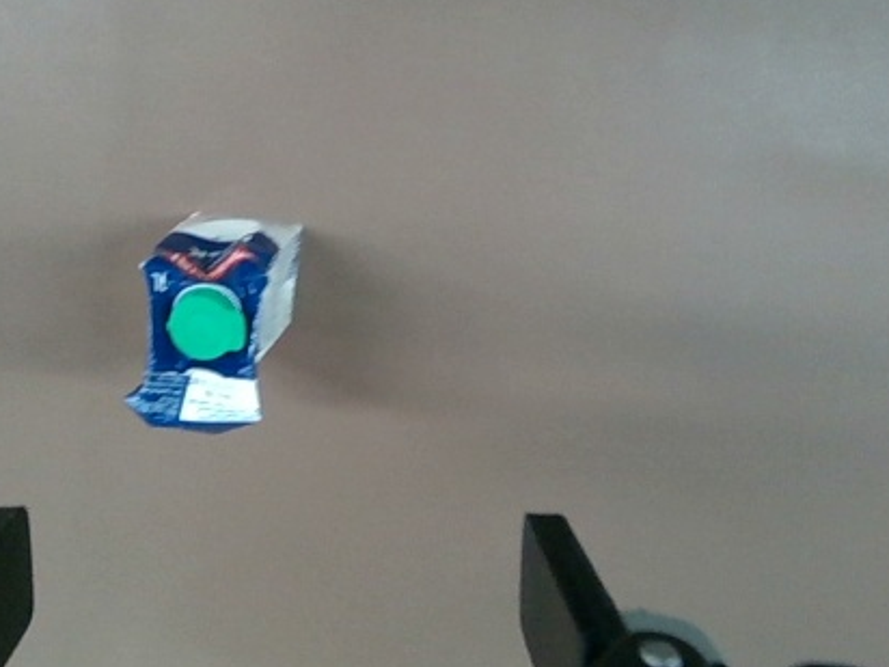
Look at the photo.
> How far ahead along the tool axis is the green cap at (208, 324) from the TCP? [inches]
8.3 inches.
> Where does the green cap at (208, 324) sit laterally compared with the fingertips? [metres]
Left by 0.046 metres.
